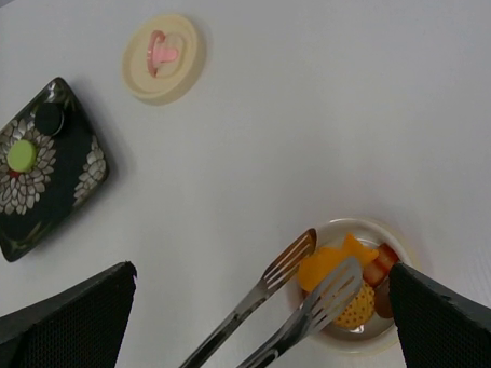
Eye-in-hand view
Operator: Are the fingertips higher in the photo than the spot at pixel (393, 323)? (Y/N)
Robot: Y.
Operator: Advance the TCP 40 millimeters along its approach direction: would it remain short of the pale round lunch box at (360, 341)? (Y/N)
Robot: Y
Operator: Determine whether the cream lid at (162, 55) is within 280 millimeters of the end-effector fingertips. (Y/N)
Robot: N
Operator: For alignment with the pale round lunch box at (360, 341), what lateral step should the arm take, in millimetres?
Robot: Should be 82 millimeters to the right.
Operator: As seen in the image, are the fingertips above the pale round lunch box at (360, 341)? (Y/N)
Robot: Y.
